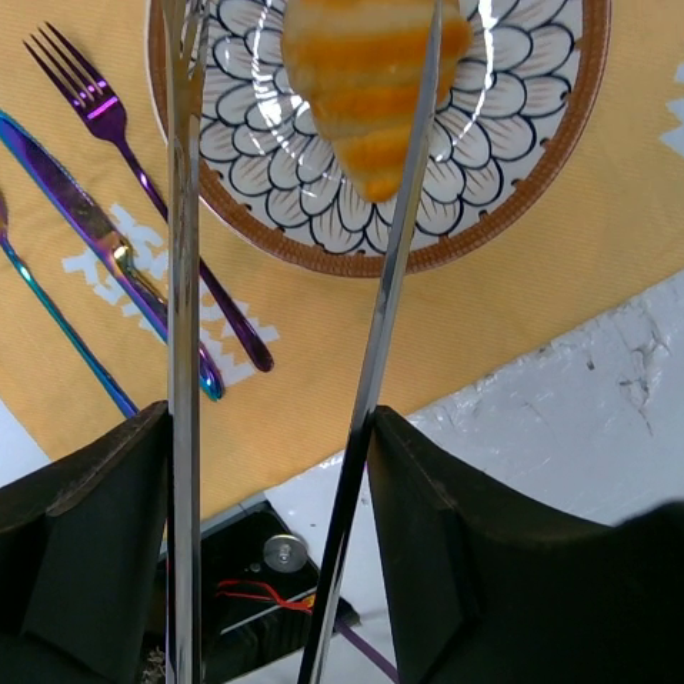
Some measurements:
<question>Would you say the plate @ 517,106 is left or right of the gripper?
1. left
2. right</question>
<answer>2. right</answer>
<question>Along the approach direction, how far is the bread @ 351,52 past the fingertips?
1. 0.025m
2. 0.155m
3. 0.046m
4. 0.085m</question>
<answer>2. 0.155m</answer>
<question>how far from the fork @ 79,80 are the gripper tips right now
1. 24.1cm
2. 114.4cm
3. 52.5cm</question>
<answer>1. 24.1cm</answer>
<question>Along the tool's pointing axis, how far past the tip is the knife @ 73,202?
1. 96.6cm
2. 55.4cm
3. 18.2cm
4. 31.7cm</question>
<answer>3. 18.2cm</answer>
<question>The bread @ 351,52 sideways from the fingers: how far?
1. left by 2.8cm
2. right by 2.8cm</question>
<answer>2. right by 2.8cm</answer>
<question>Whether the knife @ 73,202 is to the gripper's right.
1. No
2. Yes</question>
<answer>1. No</answer>
